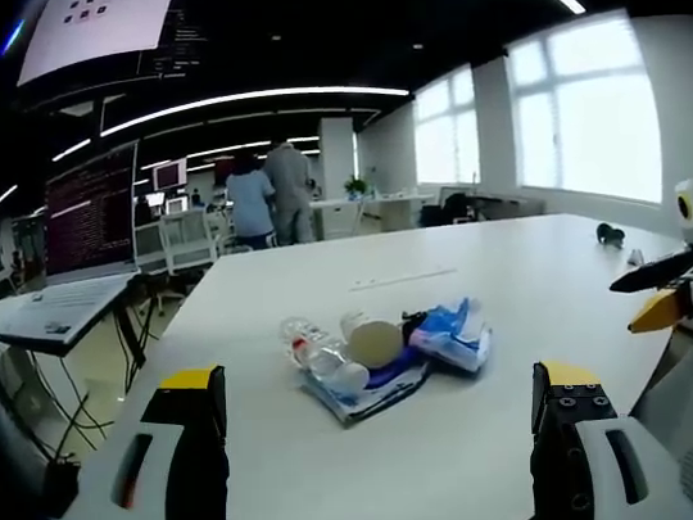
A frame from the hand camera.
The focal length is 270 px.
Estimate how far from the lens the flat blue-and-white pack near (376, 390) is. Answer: From the lens, the flat blue-and-white pack near (376, 390) is about 0.304 m away.
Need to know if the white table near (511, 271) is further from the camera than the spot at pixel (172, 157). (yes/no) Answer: No
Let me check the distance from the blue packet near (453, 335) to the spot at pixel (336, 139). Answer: Straight-line distance, the blue packet near (453, 335) to the spot at pixel (336, 139): 6.091 m.
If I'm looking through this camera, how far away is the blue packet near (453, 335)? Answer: Measured from the camera, the blue packet near (453, 335) is 0.312 m away.
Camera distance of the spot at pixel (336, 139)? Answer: The spot at pixel (336, 139) is at a depth of 5.711 m.
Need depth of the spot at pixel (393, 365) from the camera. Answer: The spot at pixel (393, 365) appears at a camera distance of 0.343 m.
